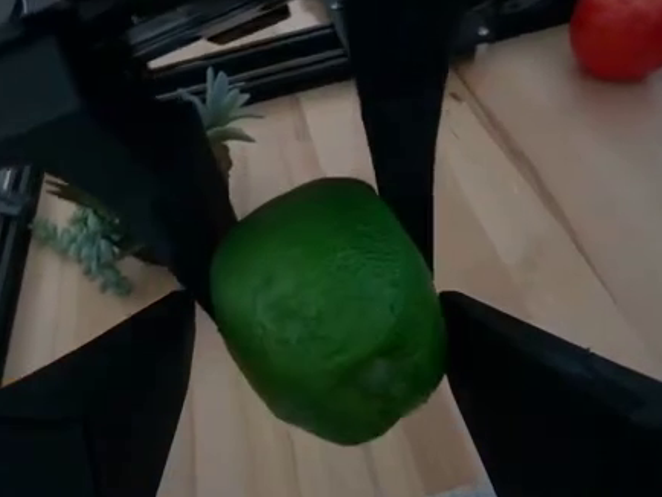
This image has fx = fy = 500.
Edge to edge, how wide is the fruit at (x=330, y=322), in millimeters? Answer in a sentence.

The width across the fruit at (x=330, y=322) works out to 42 millimeters.

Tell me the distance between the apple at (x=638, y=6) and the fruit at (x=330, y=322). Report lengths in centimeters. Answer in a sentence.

The distance from the apple at (x=638, y=6) to the fruit at (x=330, y=322) is 39.3 centimeters.

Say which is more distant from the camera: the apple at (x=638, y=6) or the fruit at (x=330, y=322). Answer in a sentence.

Measured from the camera, the farther of the apple at (x=638, y=6) and the fruit at (x=330, y=322) is the apple.

